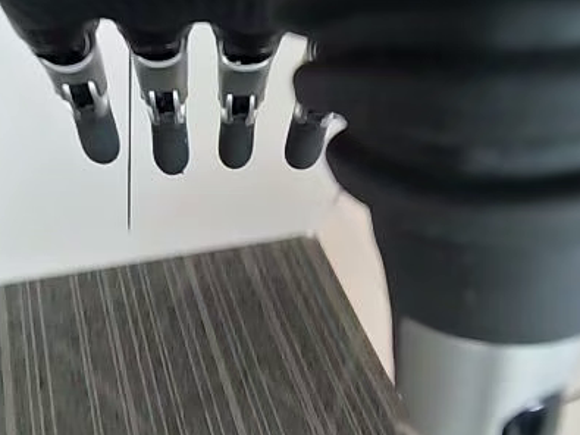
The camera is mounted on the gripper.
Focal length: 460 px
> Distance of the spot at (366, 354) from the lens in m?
0.747 meters
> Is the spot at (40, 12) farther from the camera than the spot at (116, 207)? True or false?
false
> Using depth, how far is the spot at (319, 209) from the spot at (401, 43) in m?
0.775 meters
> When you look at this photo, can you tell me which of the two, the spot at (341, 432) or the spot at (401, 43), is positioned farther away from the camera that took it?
the spot at (341, 432)
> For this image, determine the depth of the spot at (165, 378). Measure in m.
0.633 meters
